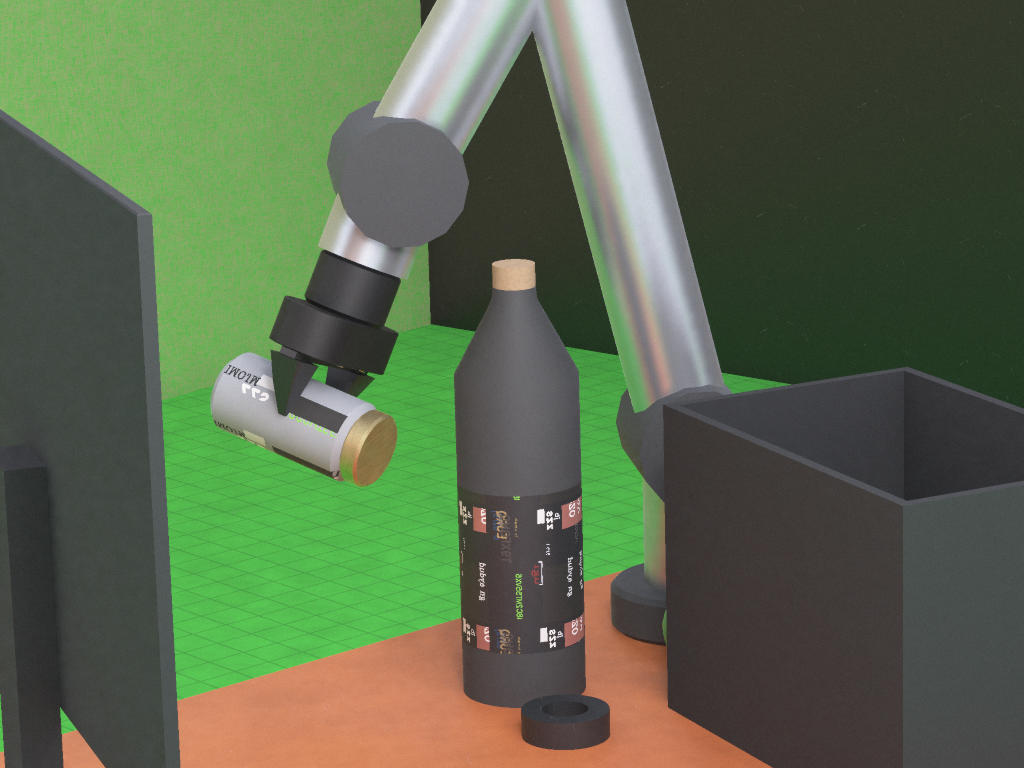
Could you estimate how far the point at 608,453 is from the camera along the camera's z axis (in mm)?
5459

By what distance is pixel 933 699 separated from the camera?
7.164 ft

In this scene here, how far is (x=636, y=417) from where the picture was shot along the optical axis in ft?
8.467

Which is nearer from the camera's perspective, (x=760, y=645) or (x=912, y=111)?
(x=760, y=645)

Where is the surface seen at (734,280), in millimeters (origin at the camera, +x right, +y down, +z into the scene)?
(376, -175, 5895)

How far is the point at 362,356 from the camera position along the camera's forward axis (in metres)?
2.538

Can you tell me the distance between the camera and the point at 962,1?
548.9cm

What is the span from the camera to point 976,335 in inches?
220.43

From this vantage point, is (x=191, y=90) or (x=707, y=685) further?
(x=191, y=90)

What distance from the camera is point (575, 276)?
6.122 meters

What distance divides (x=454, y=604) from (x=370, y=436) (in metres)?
2.222

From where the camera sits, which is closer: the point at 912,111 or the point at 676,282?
the point at 676,282

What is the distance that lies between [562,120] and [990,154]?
3.081 m

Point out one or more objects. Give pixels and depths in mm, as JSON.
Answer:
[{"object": "jar", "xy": [310, 426], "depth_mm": 2521}]

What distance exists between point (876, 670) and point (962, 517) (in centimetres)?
11.4

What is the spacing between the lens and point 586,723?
93.50 inches

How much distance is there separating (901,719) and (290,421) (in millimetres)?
564

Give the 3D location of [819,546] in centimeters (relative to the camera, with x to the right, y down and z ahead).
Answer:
(19.7, 10.4, 223.9)
